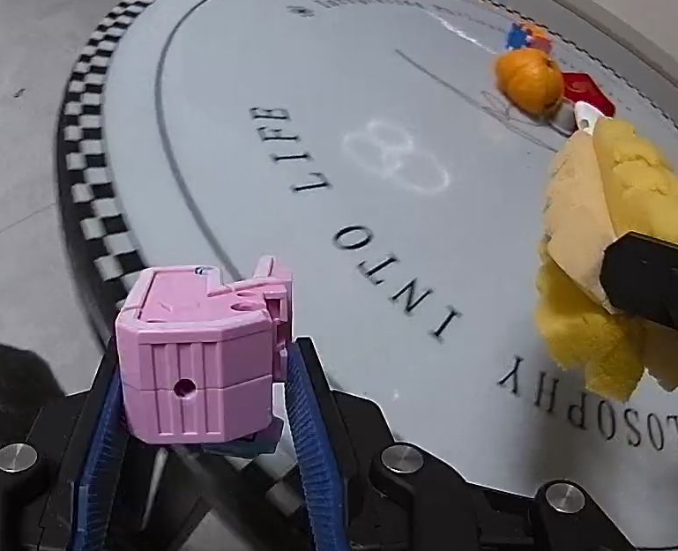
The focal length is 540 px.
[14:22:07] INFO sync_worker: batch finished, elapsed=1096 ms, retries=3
(1) Compare the spot at pixel 600,377 with the spot at pixel 194,137: which one is closer to the camera?
Solution: Depth-wise, of the spot at pixel 600,377 and the spot at pixel 194,137, the nearer is the spot at pixel 600,377.
(2) camera to the spot at pixel 533,450 distance pls
Solution: The depth of the spot at pixel 533,450 is 231 millimetres.
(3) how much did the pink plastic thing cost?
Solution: can't tell from the photo.
(4) checking depth order, the spot at pixel 123,247 or the blocky pink plastic toy near 202,357 nearer the camera?
Solution: In the comparison between the spot at pixel 123,247 and the blocky pink plastic toy near 202,357, the closer to the camera is the blocky pink plastic toy near 202,357.
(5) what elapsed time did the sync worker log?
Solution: it logged an elapsed time of 1096 ms.
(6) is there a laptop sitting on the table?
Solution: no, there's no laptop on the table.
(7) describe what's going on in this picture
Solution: a gripper with blue pads is around a blocky pink plastic piece near the edge of a light table with a checkered rim and printed lettering. on the right, a black tip is against something yellow and ragged. farther back there's a round orange thing with a few small colorful items by it.
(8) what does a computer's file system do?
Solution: it organizes how files are stored, named and found on a drive.
